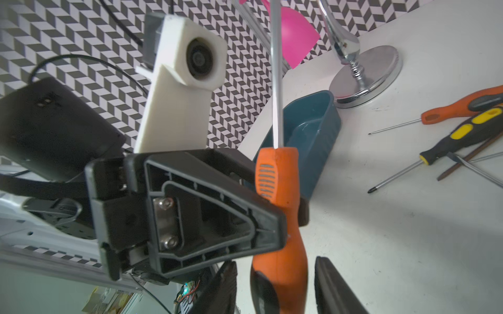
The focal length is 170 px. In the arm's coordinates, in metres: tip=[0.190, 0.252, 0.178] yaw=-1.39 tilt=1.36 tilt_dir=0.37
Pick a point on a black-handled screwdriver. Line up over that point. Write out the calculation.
Black-handled screwdriver: pixel (451, 143)
Where the gripper would land: (264, 263)
Error right in the image: about 0.147 m
Error up in the image: about 0.126 m
Image right, in the arm's axes = (cos(yaw), sin(yaw)) = (cos(-1.39), sin(-1.39)) = (0.180, -0.984)
Image up, in the arm's axes = (-sin(yaw), cos(yaw)) = (0.984, 0.180)
Move = error right * image right + error up * image up = 0.147 * (0.180, -0.984) + 0.126 * (0.984, 0.180) = (0.150, -0.122) m
Goal = tip + move = (0.190, 0.252) + (0.150, -0.122) = (0.340, 0.130) m
Distance to move = sqrt(0.150^2 + (-0.122)^2) = 0.193 m
Already lined up (within 0.02 m)? 0.193 >= 0.02, so no
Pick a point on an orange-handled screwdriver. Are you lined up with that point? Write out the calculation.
Orange-handled screwdriver: pixel (467, 106)
Where the gripper would land: (264, 263)
Error right in the image: about 0.184 m
Error up in the image: about 0.160 m
Image right, in the arm's axes = (cos(yaw), sin(yaw)) = (cos(-1.39), sin(-1.39)) = (0.180, -0.984)
Image up, in the arm's axes = (-sin(yaw), cos(yaw)) = (0.984, 0.180)
Move = error right * image right + error up * image up = 0.184 * (0.180, -0.984) + 0.160 * (0.984, 0.180) = (0.191, -0.152) m
Goal = tip + move = (0.190, 0.252) + (0.191, -0.152) = (0.381, 0.100) m
Distance to move = sqrt(0.191^2 + (-0.152)^2) = 0.244 m
Lined up (within 0.02 m)? 0.244 >= 0.02, so no
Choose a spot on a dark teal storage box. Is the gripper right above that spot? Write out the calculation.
Dark teal storage box: pixel (311, 119)
Where the gripper would land: (264, 263)
Error right in the image: about 0.011 m
Error up in the image: about 0.342 m
Image right, in the arm's axes = (cos(yaw), sin(yaw)) = (cos(-1.39), sin(-1.39)) = (0.180, -0.984)
Image up, in the arm's axes = (-sin(yaw), cos(yaw)) = (0.984, 0.180)
Move = error right * image right + error up * image up = 0.011 * (0.180, -0.984) + 0.342 * (0.984, 0.180) = (0.339, 0.051) m
Goal = tip + move = (0.190, 0.252) + (0.339, 0.051) = (0.529, 0.303) m
Distance to move = sqrt(0.339^2 + 0.051^2) = 0.343 m
Lined up (within 0.02 m)? 0.343 >= 0.02, so no
